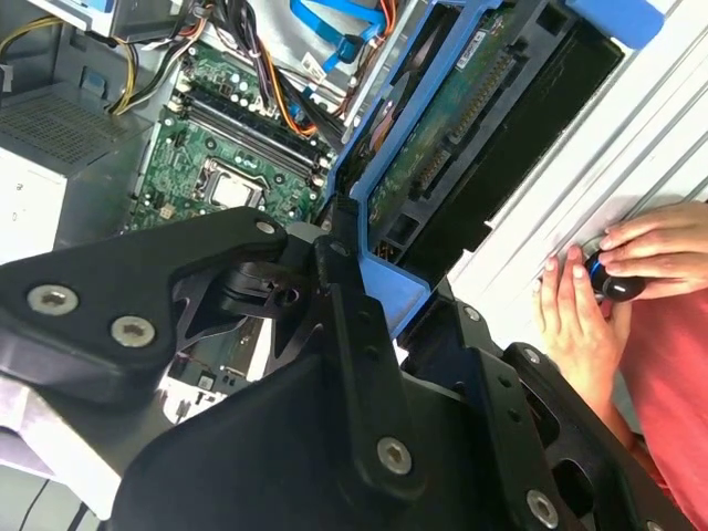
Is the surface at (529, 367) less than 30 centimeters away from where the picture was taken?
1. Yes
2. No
1. Yes

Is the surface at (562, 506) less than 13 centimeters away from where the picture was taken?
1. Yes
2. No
1. Yes

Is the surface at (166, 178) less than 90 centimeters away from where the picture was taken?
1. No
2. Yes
2. Yes

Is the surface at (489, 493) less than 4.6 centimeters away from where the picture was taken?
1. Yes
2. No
2. No

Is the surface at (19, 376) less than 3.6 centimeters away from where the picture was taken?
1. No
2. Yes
1. No

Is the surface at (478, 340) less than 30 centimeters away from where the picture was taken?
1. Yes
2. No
1. Yes

